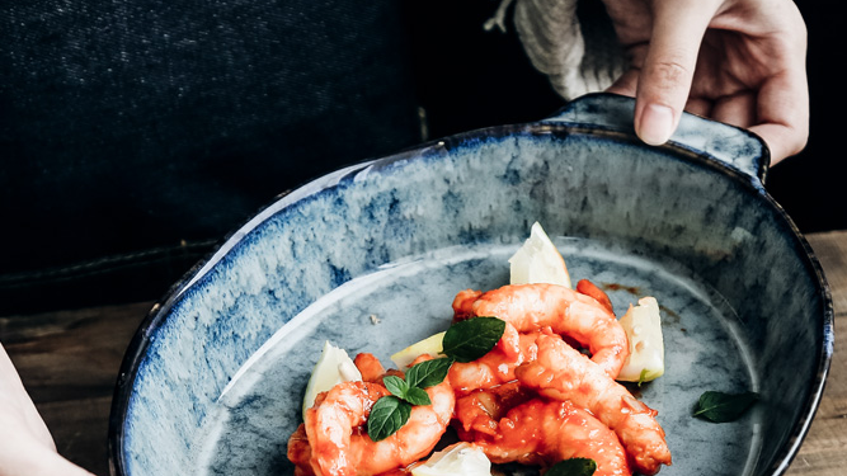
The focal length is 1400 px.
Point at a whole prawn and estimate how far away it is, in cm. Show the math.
Pixel: (554, 317)
Endpoints: (461, 291), (627, 340)
Size in the image = sqrt((627 - 461)^2 + (340 - 291)^2) = 173 px
Actual size: about 6.8 cm
Distance from the camera = focal length * actual size / size in the image = 1400 * 6.8 / 173 = 55.0 cm
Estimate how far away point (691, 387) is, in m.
0.55
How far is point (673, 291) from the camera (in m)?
0.60
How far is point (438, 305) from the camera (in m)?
0.60
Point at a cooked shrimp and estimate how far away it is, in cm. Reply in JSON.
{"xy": [555, 446], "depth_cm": 51.3}
